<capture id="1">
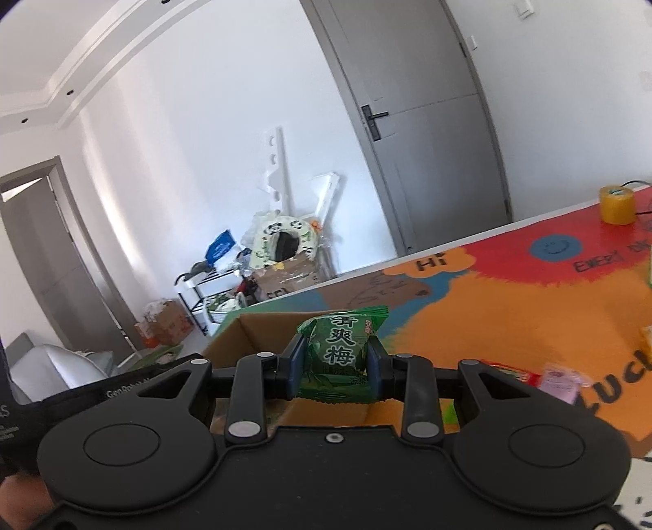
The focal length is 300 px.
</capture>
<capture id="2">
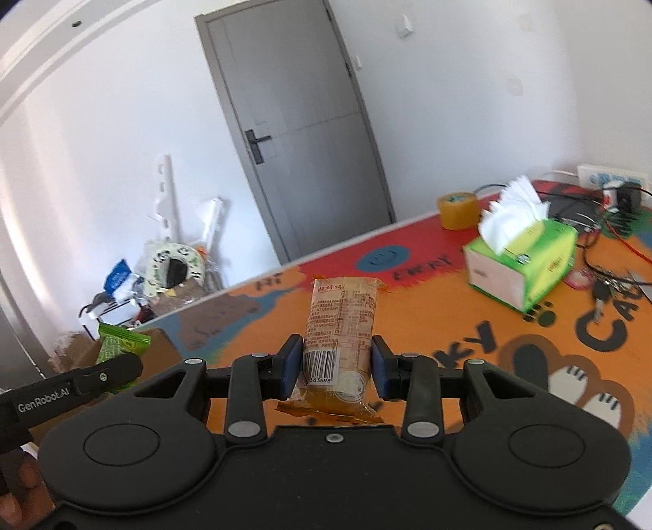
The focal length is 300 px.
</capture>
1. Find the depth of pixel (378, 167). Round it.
about 7 feet
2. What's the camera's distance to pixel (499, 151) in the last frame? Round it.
about 3 feet
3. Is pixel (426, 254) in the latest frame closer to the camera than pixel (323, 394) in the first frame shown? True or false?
false
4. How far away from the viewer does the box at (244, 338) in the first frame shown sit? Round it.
about 1 foot
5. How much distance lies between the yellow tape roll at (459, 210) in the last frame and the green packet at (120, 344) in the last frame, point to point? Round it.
about 2 feet
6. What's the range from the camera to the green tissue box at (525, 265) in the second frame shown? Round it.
about 1 foot
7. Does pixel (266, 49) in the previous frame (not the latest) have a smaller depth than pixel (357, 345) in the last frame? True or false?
false
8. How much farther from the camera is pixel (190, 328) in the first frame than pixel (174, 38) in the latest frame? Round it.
4 feet
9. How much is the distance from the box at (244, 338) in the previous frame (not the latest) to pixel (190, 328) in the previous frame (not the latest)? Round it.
about 8 feet
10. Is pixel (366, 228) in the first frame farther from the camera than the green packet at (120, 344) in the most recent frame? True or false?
true
